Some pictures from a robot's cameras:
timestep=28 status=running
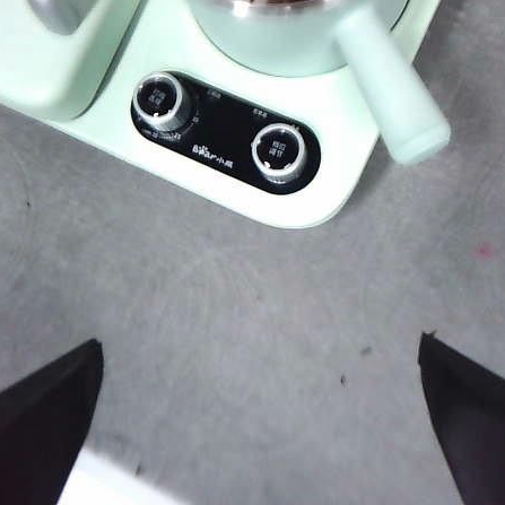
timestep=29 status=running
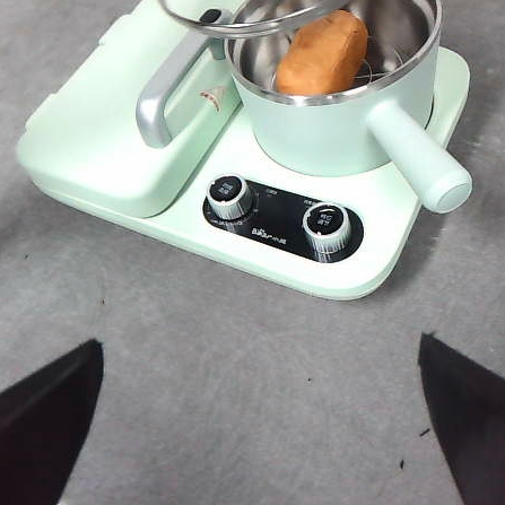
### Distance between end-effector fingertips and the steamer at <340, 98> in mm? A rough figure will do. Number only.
249

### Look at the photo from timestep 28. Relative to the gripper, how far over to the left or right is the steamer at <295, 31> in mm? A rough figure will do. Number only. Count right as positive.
+19

